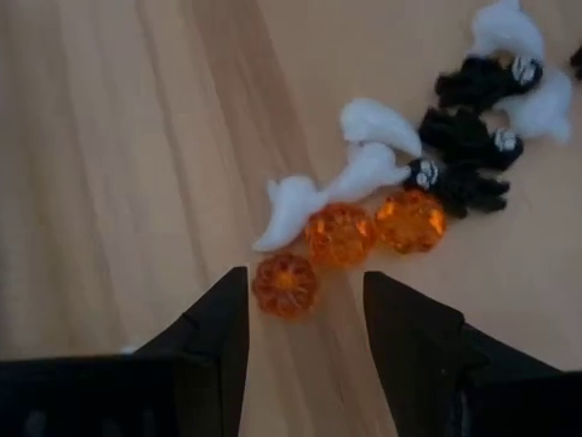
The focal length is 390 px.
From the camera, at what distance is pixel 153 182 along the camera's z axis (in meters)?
0.152

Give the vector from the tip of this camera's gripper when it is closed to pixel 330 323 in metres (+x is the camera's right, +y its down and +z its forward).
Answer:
(0.003, 0.016, 0.025)

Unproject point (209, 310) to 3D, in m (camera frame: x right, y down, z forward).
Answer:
(-0.016, 0.018, 0.076)

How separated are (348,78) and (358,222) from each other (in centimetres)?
6.0

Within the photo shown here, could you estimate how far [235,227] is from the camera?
14.5cm

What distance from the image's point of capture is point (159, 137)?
155 mm

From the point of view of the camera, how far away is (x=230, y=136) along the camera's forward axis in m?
0.152

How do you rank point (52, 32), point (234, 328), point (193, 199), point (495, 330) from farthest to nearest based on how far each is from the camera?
point (52, 32) > point (193, 199) > point (495, 330) > point (234, 328)

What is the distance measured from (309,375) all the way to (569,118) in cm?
12.9

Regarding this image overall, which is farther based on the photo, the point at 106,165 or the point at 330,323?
the point at 106,165

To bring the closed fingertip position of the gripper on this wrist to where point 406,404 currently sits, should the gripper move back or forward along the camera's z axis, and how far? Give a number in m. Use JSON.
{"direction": "back", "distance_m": 0.030}

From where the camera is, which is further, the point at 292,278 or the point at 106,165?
the point at 106,165

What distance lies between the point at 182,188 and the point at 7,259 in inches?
2.95

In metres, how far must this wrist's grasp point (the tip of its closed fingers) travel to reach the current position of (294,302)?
0.023

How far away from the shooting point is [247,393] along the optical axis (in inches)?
5.24

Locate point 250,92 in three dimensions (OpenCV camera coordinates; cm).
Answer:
(-1.6, -4.9, 15.5)

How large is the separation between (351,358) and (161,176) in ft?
0.318

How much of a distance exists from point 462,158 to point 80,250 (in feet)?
0.472

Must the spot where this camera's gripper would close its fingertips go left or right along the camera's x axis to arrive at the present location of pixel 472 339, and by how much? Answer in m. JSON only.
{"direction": "right", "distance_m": 0.022}

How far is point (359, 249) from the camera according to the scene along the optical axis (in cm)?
13.0

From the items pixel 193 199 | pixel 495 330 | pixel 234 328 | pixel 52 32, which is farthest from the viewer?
pixel 52 32

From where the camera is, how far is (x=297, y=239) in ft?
0.463

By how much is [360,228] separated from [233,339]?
69 mm

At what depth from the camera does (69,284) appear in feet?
0.485

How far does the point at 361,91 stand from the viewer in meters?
0.150

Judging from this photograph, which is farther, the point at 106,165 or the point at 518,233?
the point at 106,165

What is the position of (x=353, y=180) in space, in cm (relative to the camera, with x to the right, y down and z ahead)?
(2.1, -1.3, 13.4)
